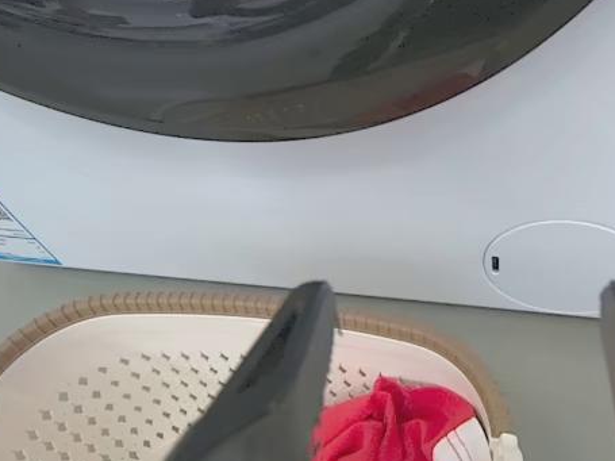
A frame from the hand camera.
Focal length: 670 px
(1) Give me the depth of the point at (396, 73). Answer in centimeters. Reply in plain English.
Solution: I'd say 29.5 cm.
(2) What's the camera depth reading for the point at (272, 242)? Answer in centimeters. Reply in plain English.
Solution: Maybe 52.0 cm.
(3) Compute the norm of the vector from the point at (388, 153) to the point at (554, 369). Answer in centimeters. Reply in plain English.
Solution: Roughly 21.8 cm in a straight line.
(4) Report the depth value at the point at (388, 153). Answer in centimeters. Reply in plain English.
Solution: About 39.3 cm from the camera.
